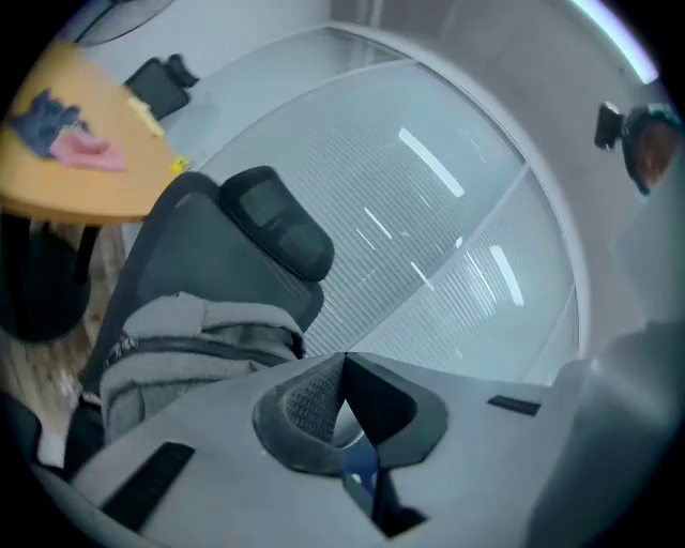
(1) depth of the spot at pixel (304, 198)
(Unit: inches)
Solution: 22.6 in
(2) depth of the spot at pixel (356, 298)
(Unit: inches)
Solution: 23.2 in
(3) depth of the spot at pixel (316, 293)
(Unit: inches)
Solution: 20.7 in
